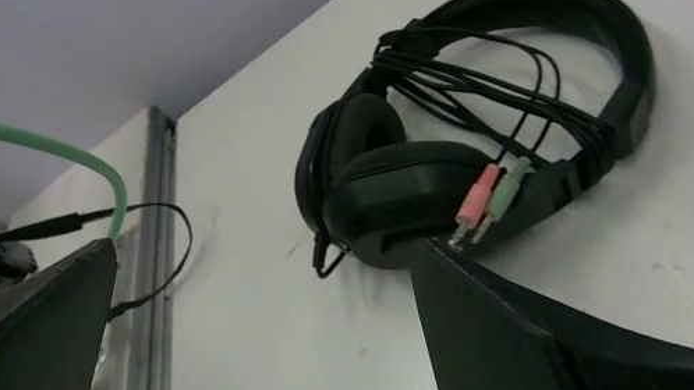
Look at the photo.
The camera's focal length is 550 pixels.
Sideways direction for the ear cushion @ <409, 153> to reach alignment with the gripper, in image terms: left.
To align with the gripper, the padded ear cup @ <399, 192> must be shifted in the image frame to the left.
